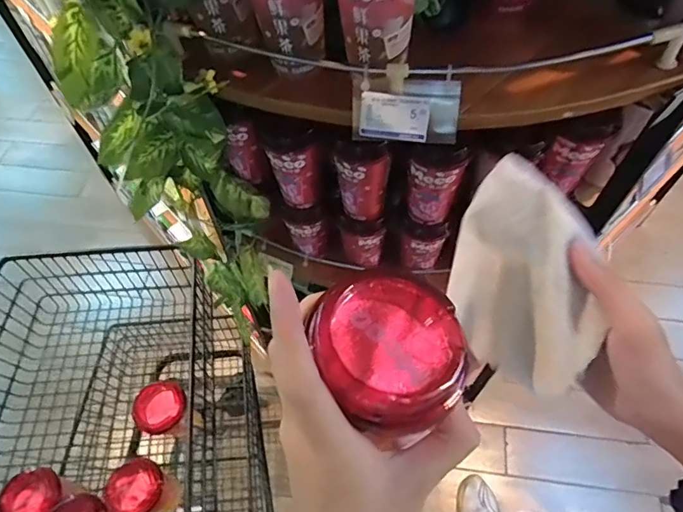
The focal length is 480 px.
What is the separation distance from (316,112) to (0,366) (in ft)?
2.540

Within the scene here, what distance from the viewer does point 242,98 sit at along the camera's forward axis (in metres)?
0.512

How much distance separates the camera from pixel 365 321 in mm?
250

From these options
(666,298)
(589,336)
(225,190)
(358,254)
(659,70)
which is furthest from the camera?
(666,298)

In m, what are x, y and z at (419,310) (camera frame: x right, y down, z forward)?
(0.041, 0.029, 0.253)

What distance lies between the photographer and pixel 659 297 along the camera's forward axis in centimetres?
177.6

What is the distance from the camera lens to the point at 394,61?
0.459 meters

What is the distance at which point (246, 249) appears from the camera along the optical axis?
2.430ft

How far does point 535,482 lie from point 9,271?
1.458m

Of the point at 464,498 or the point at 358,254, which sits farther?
the point at 464,498

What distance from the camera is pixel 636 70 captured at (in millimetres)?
490

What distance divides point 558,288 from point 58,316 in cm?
99.8

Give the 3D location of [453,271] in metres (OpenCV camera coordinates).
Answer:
(0.083, 0.012, 0.357)

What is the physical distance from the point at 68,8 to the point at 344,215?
1.236 feet

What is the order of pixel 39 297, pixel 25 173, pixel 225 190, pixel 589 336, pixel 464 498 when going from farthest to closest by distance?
1. pixel 25 173
2. pixel 464 498
3. pixel 39 297
4. pixel 225 190
5. pixel 589 336

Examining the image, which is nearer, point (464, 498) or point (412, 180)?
point (412, 180)

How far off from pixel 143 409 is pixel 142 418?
0.58 inches

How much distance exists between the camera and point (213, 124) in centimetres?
54.5

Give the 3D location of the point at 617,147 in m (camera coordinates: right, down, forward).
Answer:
(0.386, -0.153, 0.674)

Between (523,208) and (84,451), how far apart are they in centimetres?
89.9

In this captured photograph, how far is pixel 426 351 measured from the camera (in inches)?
9.62

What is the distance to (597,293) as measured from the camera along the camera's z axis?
312 millimetres
